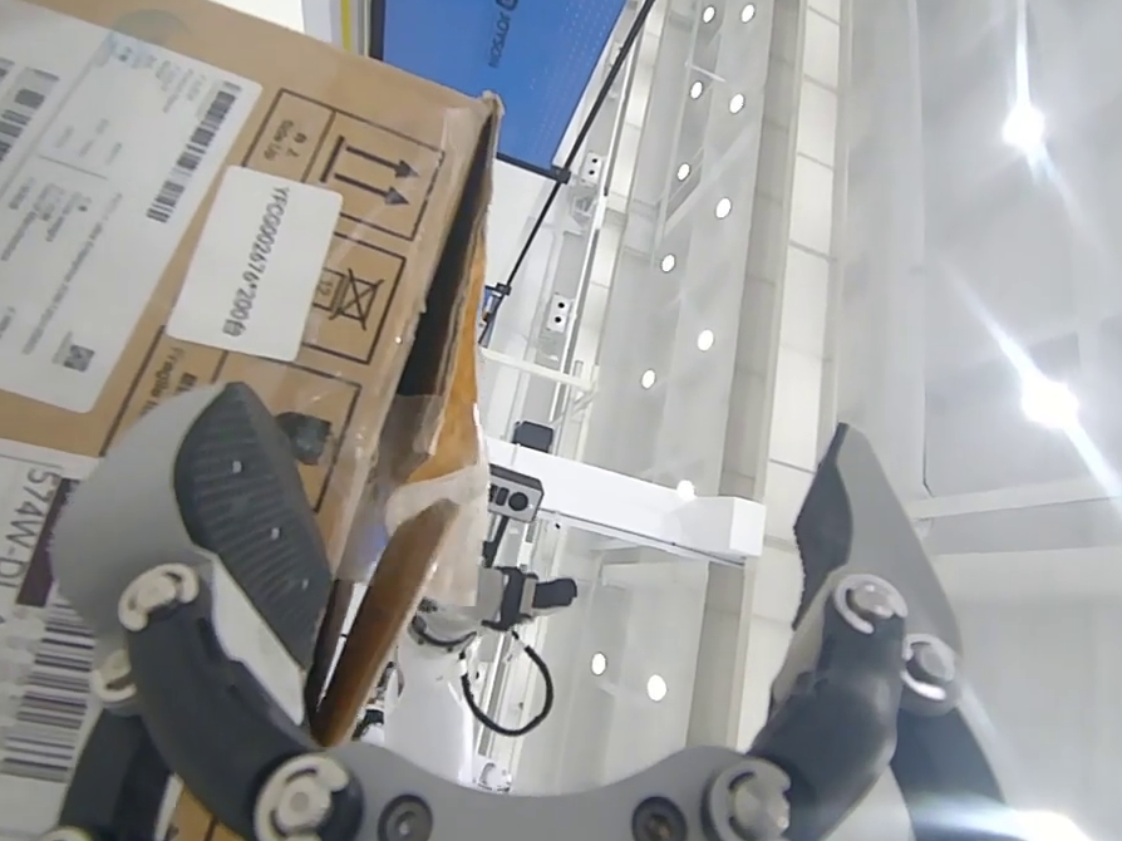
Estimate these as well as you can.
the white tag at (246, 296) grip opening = 29 millimeters
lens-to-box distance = 134 millimeters
